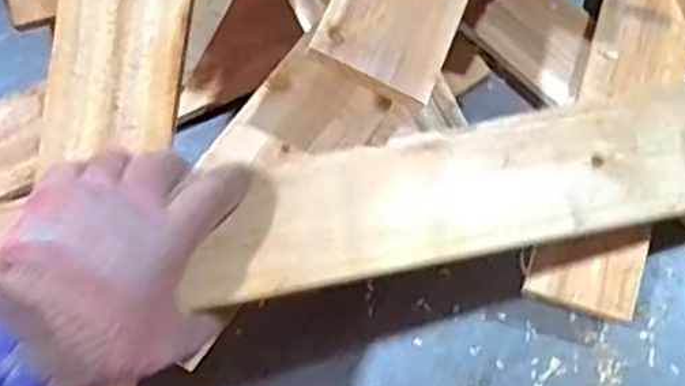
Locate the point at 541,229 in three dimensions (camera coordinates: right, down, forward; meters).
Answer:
(0.127, 0.024, 0.494)

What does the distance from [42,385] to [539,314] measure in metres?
0.364

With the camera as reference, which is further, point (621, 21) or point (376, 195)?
point (621, 21)

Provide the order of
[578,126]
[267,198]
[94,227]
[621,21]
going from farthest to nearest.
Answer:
1. [621,21]
2. [578,126]
3. [267,198]
4. [94,227]

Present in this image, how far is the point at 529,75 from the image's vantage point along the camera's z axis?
0.637 m

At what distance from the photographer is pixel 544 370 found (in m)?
0.576

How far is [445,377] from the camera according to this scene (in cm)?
58.6

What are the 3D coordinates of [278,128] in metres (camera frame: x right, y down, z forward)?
(-0.043, -0.043, 0.534)

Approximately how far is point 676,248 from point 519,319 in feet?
0.440

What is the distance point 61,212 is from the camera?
0.409m

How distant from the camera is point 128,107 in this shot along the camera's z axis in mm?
501

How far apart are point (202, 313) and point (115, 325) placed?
66 mm

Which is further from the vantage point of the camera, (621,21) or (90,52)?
(621,21)

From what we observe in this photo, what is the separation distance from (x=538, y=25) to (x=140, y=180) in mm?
367

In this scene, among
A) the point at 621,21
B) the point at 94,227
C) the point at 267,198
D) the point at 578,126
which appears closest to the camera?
the point at 94,227

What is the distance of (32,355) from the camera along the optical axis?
1.228ft

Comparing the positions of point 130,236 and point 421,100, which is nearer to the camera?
point 130,236

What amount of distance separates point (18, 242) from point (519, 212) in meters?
0.290

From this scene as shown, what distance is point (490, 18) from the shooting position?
64.7 cm

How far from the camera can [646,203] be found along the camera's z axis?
0.518 m

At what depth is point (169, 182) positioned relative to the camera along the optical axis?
1.456 feet

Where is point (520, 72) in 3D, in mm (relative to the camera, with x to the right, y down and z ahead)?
(147, -98, 639)

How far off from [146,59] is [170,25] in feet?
0.085
